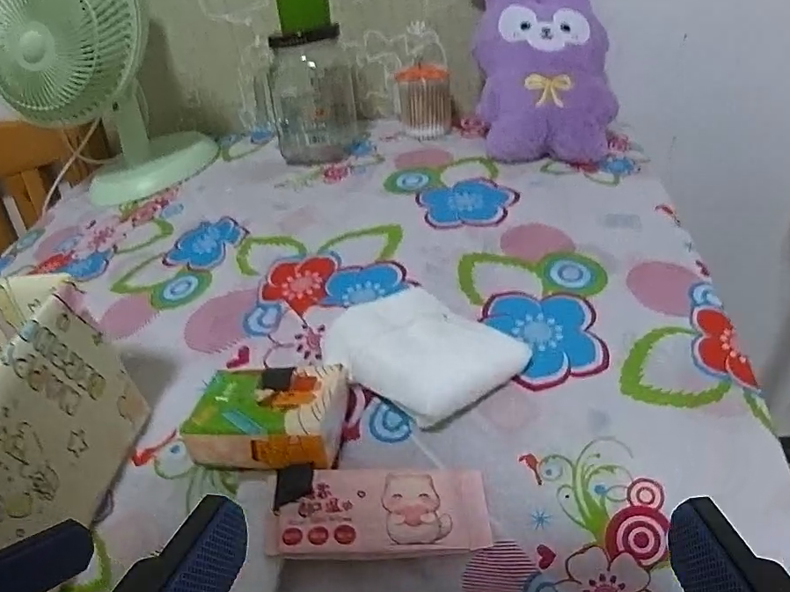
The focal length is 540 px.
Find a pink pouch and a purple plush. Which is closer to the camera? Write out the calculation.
Pink pouch: pixel (350, 512), depth ≈ 20.9 cm
Purple plush: pixel (540, 40), depth ≈ 45.2 cm
Comparison: 20.9 < 45.2
Closer: pink pouch
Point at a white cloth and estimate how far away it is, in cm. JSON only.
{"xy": [433, 361], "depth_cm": 25.9}
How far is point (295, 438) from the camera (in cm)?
22.2
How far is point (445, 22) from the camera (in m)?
0.535
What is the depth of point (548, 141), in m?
0.476
